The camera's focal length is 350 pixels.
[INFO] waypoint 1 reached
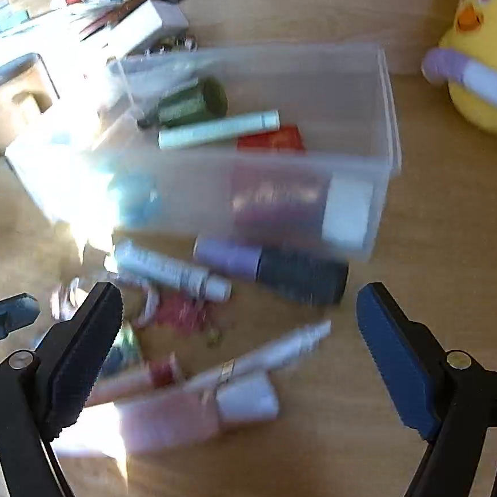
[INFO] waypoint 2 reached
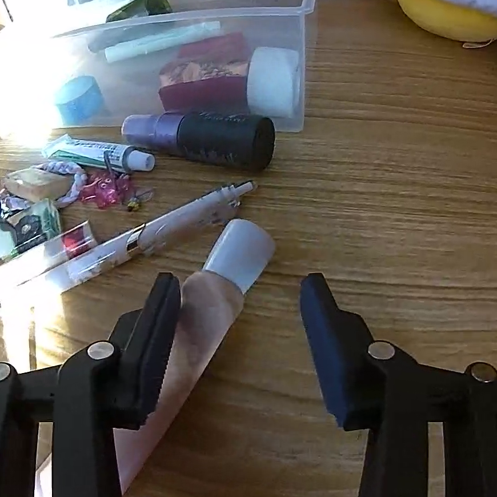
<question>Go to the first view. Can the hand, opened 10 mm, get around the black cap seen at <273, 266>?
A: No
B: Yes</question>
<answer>A</answer>
